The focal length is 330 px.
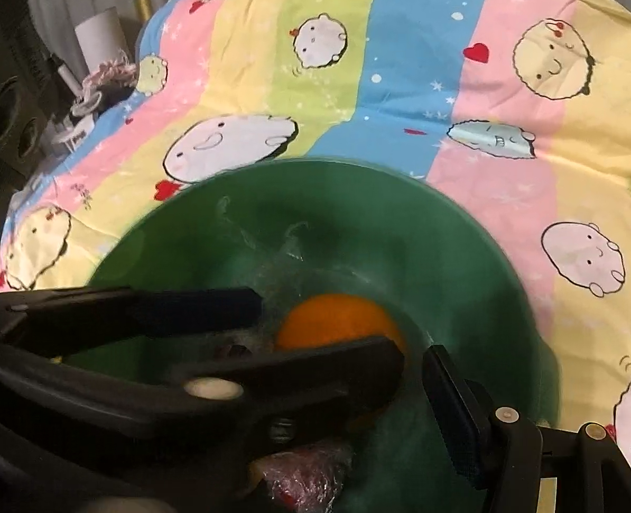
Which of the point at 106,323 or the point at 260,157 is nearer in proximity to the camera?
the point at 106,323

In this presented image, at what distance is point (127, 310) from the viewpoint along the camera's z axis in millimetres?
103

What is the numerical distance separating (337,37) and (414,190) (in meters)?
0.29

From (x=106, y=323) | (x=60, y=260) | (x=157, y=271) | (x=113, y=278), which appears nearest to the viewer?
(x=106, y=323)

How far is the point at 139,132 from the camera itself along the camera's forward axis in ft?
1.37

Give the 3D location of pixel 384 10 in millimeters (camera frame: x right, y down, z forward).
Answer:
(73, -280, 287)

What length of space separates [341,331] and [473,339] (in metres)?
0.06

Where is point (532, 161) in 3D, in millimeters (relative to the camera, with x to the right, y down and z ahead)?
(222, -101, 272)

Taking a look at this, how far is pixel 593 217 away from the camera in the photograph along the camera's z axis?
8.24 inches

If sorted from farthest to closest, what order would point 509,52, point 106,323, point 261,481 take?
1. point 509,52
2. point 261,481
3. point 106,323

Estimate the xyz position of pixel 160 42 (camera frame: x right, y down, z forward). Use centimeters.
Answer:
(-27.4, -36.9, 42.9)

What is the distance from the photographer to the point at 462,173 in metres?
0.26

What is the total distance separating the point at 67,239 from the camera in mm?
291

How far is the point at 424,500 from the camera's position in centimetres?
11.0

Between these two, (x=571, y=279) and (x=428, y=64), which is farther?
(x=428, y=64)

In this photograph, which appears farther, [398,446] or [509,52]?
[509,52]

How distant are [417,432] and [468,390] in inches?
2.98

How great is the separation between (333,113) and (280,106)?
7.7 centimetres

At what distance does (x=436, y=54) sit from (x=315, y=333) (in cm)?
32.0

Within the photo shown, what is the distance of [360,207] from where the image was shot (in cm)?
17.4

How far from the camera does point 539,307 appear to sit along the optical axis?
0.559 ft

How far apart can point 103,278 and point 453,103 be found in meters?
0.36

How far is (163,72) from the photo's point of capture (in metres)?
0.46
